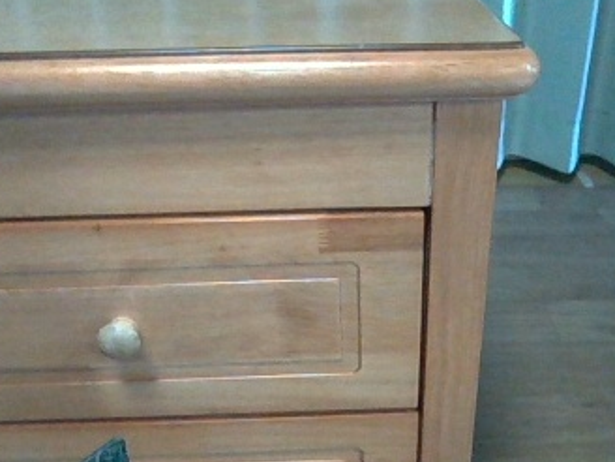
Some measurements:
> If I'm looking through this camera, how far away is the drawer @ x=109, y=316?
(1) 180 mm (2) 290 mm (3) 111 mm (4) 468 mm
(4) 468 mm
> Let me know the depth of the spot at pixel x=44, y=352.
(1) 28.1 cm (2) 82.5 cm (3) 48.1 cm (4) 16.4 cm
(3) 48.1 cm
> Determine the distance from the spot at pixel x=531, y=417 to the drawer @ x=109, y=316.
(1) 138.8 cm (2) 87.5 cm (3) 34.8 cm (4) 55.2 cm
(4) 55.2 cm
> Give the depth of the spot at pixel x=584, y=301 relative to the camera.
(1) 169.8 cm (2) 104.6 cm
(2) 104.6 cm
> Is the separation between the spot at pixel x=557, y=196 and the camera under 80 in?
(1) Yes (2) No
(1) Yes
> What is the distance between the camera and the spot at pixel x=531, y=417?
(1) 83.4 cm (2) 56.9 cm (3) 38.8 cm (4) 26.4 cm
(1) 83.4 cm
